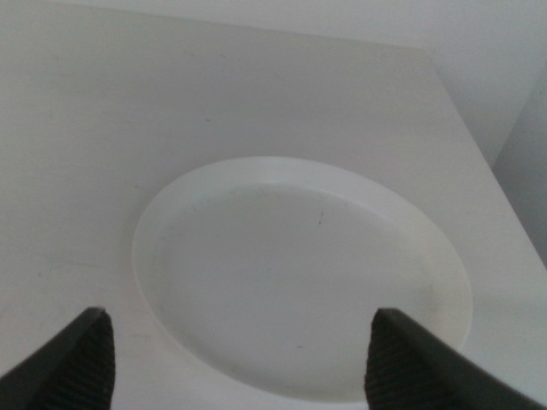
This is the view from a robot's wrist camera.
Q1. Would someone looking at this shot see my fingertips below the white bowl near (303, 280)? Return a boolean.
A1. True.

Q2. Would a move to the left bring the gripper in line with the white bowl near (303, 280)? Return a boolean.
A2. False

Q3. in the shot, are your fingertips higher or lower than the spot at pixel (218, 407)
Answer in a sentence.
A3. In the shot, the fingertips appear higher than the spot at pixel (218, 407).

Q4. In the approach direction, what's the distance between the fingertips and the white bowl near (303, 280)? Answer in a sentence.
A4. The white bowl near (303, 280) lies ahead of the gripper tips, along the gripper axis, by 6.5in.

